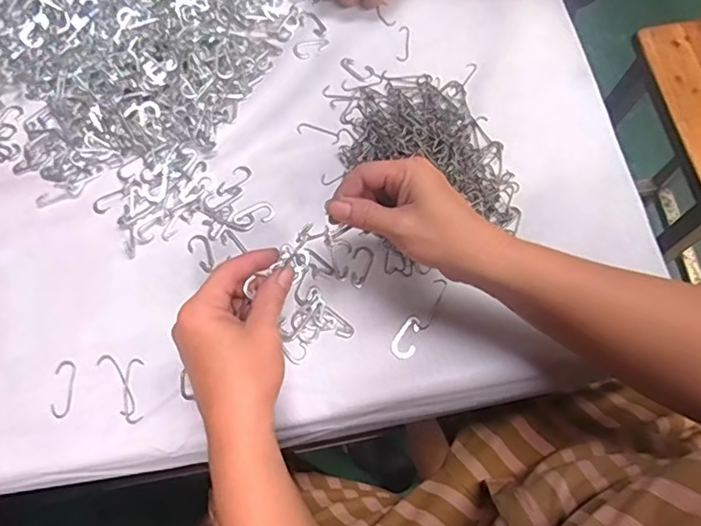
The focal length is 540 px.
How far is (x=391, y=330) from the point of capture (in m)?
0.448

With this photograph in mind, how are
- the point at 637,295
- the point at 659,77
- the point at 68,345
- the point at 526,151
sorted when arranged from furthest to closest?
the point at 659,77
the point at 526,151
the point at 68,345
the point at 637,295

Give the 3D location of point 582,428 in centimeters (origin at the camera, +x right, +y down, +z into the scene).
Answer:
(20.6, 14.7, 48.2)

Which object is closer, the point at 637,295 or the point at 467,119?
the point at 637,295

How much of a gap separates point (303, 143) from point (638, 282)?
1.014 feet

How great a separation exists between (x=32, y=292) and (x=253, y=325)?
0.245m

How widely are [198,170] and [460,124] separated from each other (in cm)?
24.7

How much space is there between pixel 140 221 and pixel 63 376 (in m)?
0.143

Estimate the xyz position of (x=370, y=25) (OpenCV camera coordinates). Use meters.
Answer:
(0.021, -0.245, 0.560)

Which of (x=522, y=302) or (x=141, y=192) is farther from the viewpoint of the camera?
(x=141, y=192)

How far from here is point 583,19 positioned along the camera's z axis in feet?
4.561

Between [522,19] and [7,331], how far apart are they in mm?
558

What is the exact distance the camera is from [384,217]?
14.53 inches

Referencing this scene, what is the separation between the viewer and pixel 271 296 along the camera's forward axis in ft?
1.202

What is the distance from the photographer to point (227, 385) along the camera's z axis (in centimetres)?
32.5

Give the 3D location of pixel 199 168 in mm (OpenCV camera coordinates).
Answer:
(-140, -87, 504)

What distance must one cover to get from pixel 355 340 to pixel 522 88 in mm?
292

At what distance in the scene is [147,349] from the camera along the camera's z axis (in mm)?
449

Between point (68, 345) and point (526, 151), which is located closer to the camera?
point (68, 345)

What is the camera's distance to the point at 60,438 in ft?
1.386

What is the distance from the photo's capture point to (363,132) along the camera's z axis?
1.670 ft

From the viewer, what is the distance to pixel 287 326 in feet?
1.473

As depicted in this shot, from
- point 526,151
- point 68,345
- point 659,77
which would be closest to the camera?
point 68,345
